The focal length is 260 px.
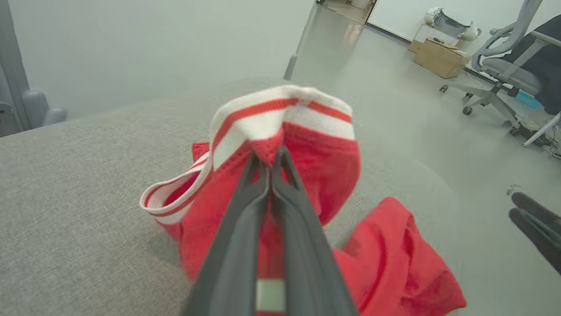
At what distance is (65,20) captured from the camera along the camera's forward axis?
44.5 cm

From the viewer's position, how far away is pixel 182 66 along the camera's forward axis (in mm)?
737

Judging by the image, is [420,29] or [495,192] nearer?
[495,192]

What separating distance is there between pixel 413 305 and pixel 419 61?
302.3 cm

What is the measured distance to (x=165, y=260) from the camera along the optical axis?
218 millimetres

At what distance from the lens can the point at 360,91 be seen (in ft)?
5.70

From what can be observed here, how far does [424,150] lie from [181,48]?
1302 mm

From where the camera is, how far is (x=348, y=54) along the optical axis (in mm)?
2228

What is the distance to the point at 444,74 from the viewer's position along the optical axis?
2.54 meters

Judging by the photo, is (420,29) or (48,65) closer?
(48,65)

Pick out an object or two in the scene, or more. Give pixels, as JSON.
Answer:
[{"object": "striped band", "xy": [287, 115]}]

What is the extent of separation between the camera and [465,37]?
2753 millimetres

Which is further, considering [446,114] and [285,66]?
[446,114]

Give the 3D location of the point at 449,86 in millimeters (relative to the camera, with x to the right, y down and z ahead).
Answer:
(1584, -671, 2428)

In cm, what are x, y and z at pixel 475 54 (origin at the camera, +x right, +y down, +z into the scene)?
(154.2, -81.6, 201.3)

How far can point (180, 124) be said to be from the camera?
0.36 meters

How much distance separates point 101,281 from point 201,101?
0.998 feet

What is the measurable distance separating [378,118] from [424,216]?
1.22 m
